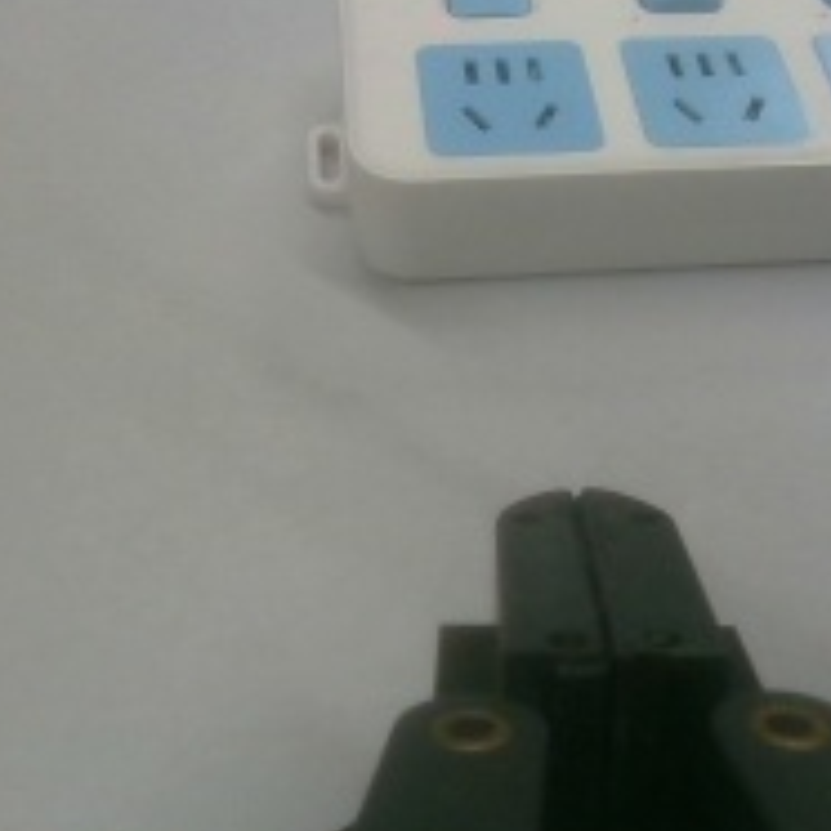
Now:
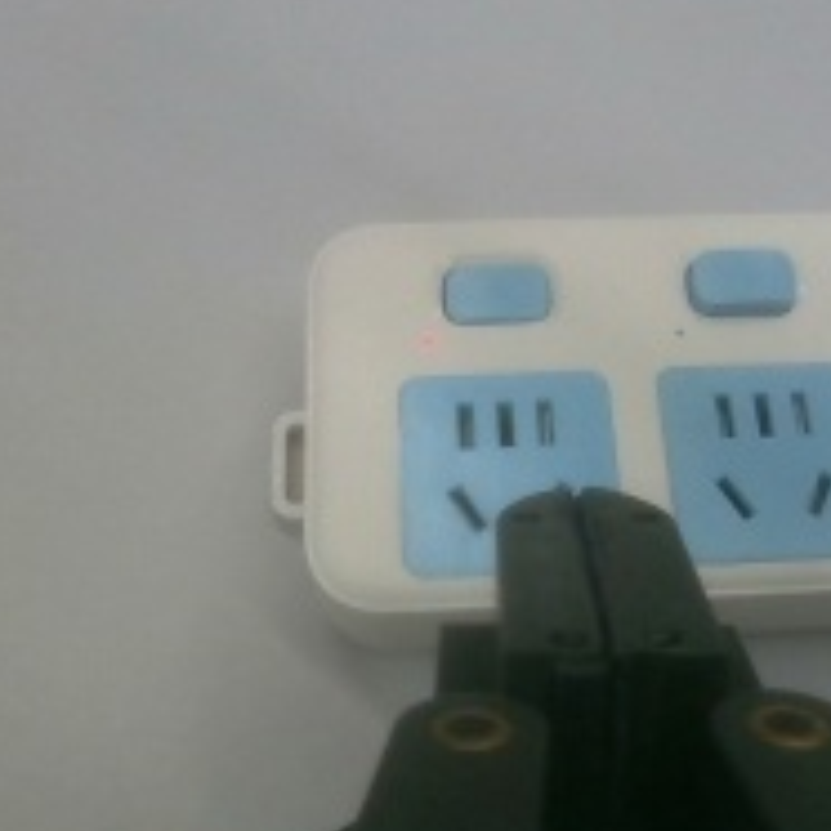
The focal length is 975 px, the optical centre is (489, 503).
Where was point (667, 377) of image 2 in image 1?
[628, 44]
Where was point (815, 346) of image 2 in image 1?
[741, 26]
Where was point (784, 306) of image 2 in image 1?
[715, 2]
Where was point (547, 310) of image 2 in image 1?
[529, 8]
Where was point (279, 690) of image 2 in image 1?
[322, 312]
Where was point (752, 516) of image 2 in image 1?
[701, 121]
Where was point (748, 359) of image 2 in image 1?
[690, 34]
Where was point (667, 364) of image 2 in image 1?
[627, 36]
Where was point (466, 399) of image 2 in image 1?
[471, 58]
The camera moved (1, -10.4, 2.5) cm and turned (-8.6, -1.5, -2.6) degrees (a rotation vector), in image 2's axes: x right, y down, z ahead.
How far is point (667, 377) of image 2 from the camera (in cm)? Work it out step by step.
Same point in image 1: (628, 44)
Lens distortion: small
Corrected for the turn = (628, 44) rotated by (8.6, 1.5, 2.6) degrees = (694, -144)
Shift in y = -144 - 377 = -521 px
Pixels from centre = -144 - 503 = -647 px
Depth = (focal length * move down - pixels from centre * move ahead) / shift = (975 * (-10.4) - (-647) * 2.5) / (-521) = (-10140 - (-1617.5)) / (-521) = -8522.5 / (-521) = 16.4 cm
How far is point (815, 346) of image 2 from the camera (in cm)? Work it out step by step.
Same point in image 1: (741, 26)
Lens distortion: small
Corrected for the turn = (741, 26) rotated by (8.6, 1.5, 2.6) degrees = (820, -162)
Shift in y = -162 - 346 = -508 px
Pixels from centre = -162 - 503 = -665 px
Depth = (focal length * move down - pixels from centre * move ahead) / shift = (975 * (-10.4) - (-665) * 2.5) / (-508) = (-10140 - (-1662.5)) / (-508) = -8477.5 / (-508) = 16.7 cm
